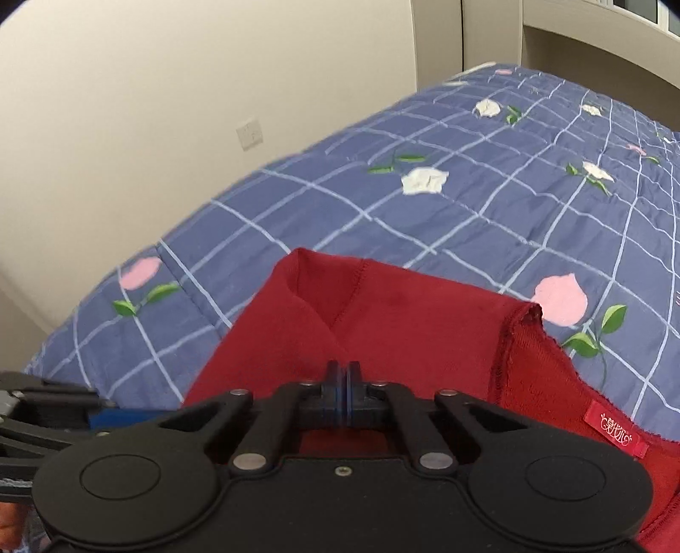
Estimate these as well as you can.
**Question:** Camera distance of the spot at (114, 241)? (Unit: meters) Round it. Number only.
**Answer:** 0.85

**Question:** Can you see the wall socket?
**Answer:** yes

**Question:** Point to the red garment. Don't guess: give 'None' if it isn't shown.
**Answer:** (404, 319)

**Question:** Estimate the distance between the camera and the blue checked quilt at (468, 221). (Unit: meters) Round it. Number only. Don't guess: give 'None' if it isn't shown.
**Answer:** 0.25

